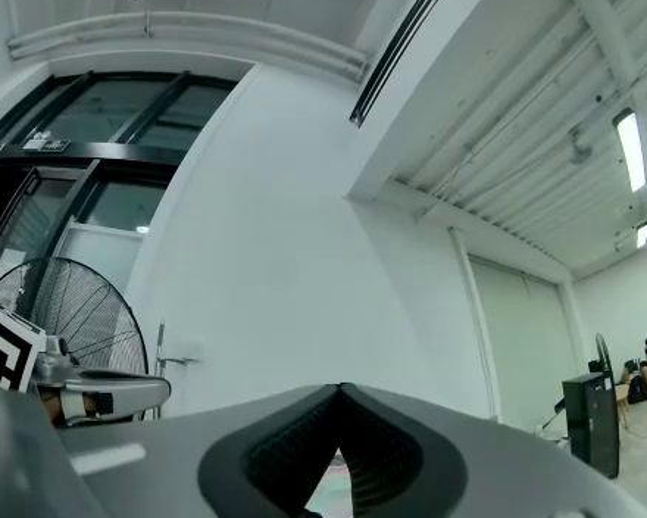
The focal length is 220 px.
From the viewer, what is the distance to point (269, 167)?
1.532m

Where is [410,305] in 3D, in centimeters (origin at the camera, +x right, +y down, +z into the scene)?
(57.0, 29.9, 136.4)

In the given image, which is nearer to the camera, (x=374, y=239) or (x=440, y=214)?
(x=374, y=239)

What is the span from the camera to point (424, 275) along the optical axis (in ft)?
5.046

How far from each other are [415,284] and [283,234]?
3.107 feet

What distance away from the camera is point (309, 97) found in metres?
2.285

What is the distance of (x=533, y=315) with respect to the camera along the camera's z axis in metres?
2.200

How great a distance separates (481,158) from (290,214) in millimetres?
1559

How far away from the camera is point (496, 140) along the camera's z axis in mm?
1310

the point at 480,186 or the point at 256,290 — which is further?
the point at 480,186

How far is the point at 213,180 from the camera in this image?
1.328 m

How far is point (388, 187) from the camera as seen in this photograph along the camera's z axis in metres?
1.736

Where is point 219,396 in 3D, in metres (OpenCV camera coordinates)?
(-0.452, 0.571, 0.807)

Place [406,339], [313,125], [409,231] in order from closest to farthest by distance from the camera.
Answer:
[406,339]
[409,231]
[313,125]

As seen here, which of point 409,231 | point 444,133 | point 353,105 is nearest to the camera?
point 444,133

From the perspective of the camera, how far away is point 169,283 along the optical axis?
0.964 m

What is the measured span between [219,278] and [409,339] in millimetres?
1122

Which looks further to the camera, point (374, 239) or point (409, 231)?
point (409, 231)

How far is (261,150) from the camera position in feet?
5.206

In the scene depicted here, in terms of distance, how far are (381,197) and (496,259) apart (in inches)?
72.81

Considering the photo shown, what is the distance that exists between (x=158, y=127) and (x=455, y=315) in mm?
4294

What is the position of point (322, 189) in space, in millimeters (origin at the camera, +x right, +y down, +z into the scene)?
(-9, -507, 1596)

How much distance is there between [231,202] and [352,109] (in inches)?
83.51
